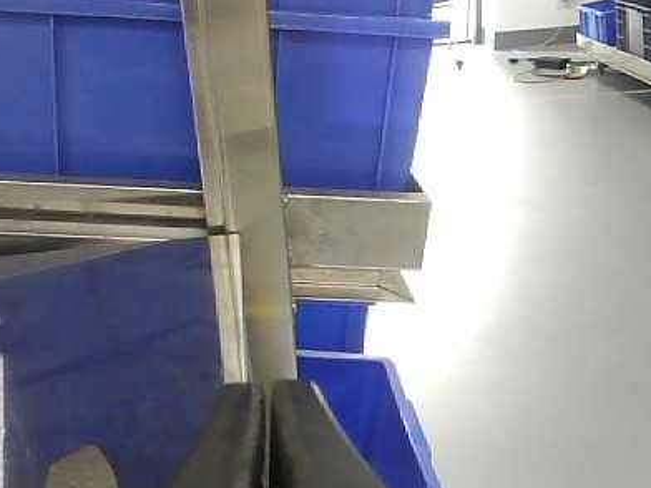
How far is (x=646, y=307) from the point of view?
2517 millimetres

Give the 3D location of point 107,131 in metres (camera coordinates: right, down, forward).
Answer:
(-0.194, -0.099, 0.715)

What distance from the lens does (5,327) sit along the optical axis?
1.758 feet

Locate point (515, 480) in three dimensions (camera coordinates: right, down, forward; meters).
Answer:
(0.406, 0.511, 1.816)

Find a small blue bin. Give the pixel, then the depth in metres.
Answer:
(374,430), 1.364 metres

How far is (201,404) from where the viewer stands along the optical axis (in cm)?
43.9

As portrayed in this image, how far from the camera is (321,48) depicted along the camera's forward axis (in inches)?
28.45

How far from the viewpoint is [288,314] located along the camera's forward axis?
0.695 m

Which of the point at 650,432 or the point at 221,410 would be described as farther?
the point at 650,432

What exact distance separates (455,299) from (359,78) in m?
1.934

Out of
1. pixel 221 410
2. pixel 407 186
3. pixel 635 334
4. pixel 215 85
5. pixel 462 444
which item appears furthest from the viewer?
pixel 635 334

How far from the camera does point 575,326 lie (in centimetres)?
242.8

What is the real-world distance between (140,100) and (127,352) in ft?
0.948

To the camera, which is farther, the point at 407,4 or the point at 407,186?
the point at 407,186

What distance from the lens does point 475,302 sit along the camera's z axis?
8.469 feet

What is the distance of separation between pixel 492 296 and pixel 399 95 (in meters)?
1.950

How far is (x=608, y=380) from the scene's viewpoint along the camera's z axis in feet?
7.109

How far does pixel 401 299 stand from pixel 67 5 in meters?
0.408
